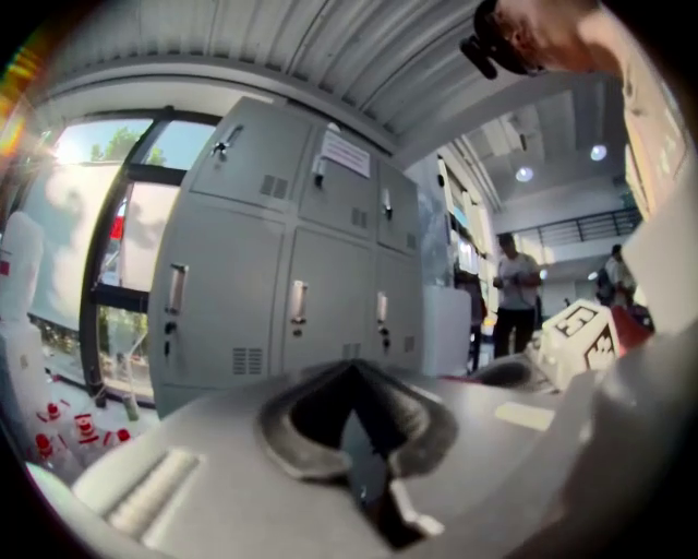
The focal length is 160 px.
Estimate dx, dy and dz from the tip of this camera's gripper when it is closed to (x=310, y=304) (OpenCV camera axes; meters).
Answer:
(-0.115, 0.012, 0.317)

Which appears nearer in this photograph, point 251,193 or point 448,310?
point 251,193

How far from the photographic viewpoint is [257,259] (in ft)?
1.186

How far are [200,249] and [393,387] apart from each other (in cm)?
43.1

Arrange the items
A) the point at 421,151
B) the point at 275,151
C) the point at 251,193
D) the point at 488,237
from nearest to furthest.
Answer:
the point at 251,193
the point at 275,151
the point at 421,151
the point at 488,237

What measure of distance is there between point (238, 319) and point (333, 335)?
252mm

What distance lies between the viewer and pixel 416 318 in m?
0.688

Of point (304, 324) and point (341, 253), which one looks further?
point (341, 253)

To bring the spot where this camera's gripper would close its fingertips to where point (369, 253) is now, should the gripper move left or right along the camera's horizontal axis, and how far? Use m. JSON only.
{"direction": "right", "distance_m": 0.057}

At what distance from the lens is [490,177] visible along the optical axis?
4.084 metres

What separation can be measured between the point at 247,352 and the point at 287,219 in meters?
0.345

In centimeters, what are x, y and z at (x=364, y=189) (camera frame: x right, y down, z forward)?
(5.5, -34.8, 58.7)

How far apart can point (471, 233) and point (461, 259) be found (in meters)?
1.641

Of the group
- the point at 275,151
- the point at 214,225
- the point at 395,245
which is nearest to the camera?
the point at 214,225

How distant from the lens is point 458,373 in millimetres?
826

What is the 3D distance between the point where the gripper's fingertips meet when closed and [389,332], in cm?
51.7

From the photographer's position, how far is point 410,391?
0.202 ft

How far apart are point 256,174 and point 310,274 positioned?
1.044 ft

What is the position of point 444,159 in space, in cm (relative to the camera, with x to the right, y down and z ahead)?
(250.9, -320.3, 347.3)

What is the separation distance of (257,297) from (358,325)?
12.01 inches

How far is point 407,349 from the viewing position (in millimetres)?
638

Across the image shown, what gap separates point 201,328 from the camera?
0.273m

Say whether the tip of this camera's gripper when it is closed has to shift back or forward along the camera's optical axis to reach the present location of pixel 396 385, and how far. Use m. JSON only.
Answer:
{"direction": "back", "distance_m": 0.041}

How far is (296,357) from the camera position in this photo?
15.26 inches

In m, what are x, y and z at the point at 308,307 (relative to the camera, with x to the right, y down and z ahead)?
(-0.112, 0.073, 0.422)

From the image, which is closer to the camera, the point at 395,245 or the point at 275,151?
the point at 275,151

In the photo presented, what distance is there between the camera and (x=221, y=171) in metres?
0.314
